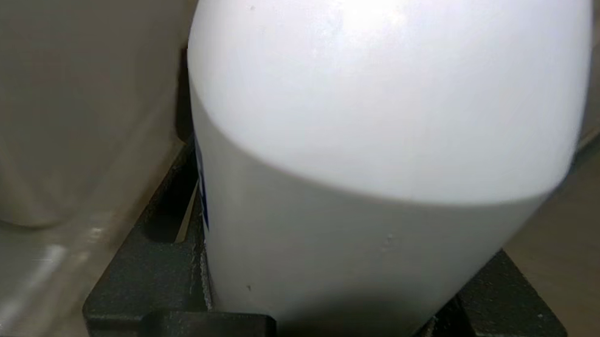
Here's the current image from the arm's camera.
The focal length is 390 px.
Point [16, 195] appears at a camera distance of 16.7 centimetres.
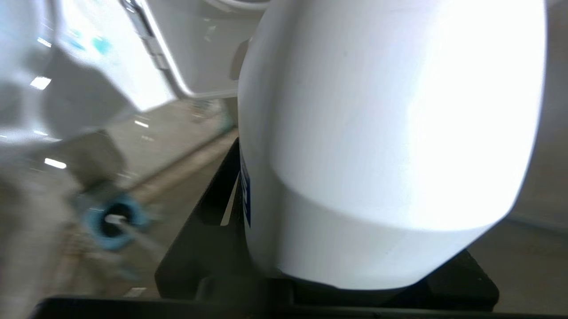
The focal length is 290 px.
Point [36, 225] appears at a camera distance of 65.8 centimetres.
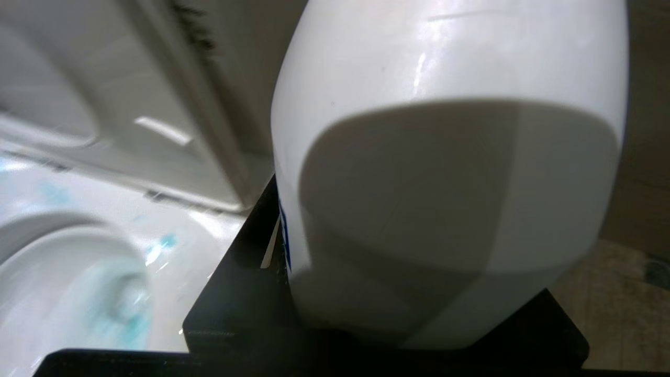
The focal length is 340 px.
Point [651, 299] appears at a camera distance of 77.1 centimetres.
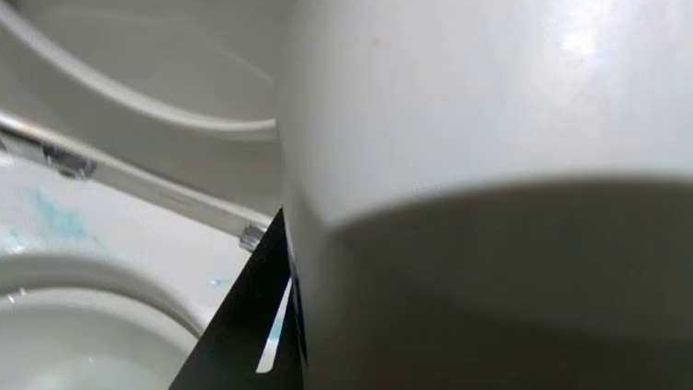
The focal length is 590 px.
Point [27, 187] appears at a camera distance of 42.4 centimetres.
